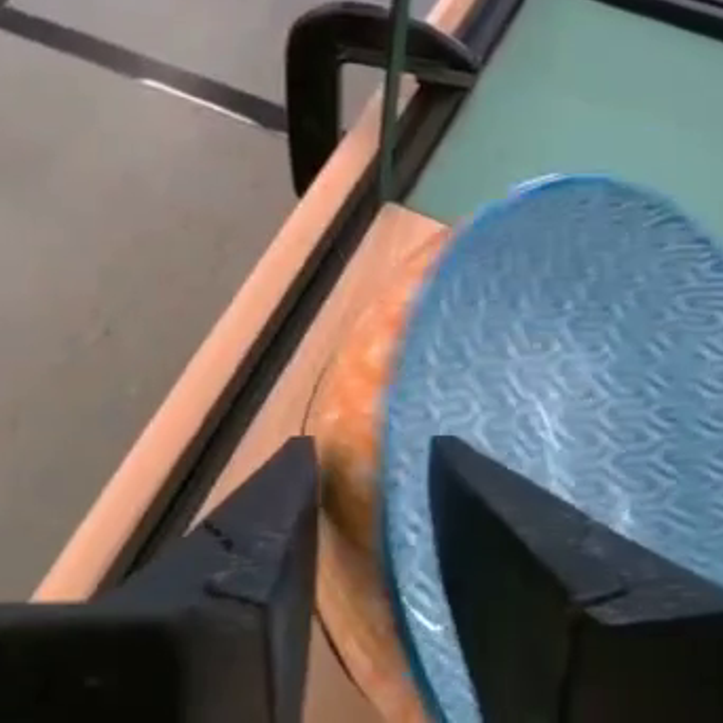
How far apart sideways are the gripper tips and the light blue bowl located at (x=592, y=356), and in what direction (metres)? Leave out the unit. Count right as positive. +0.060
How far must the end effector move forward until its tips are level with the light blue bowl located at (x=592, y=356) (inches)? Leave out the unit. 2.5
